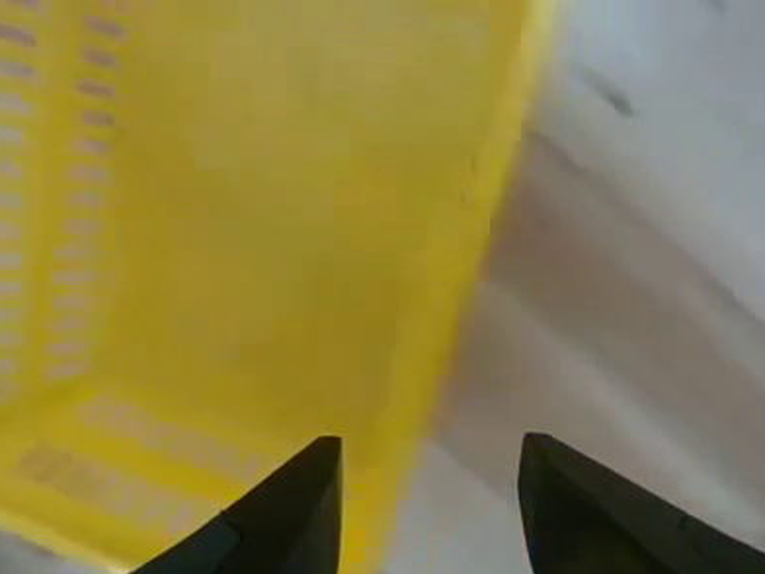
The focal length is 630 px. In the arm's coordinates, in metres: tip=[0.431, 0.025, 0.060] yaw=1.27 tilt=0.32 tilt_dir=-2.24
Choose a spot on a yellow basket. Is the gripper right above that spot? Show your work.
Yellow basket: pixel (205, 168)
Where the gripper would land: (483, 370)
Offset right in the image ≈ -0.075 m
Offset up in the image ≈ 0.051 m
Image right, in the arm's axes = (cos(yaw), sin(yaw)) = (cos(1.27), sin(1.27)) = (0.296, 0.955)
Image up, in the arm's axes = (-sin(yaw), cos(yaw)) = (-0.955, 0.296)
Move = offset right · image right + offset up · image up = -0.075 · (0.296, 0.955) + 0.051 · (-0.955, 0.296) = (-0.071, -0.057) m
Target = tip + move = (0.431, 0.025) + (-0.071, -0.057) = (0.360, -0.032) m
Length of the move = √((-0.071)² + (-0.057)²) = 0.091 m
Lined up (within 0.02 m)? 0.091 ≥ 0.02, so no
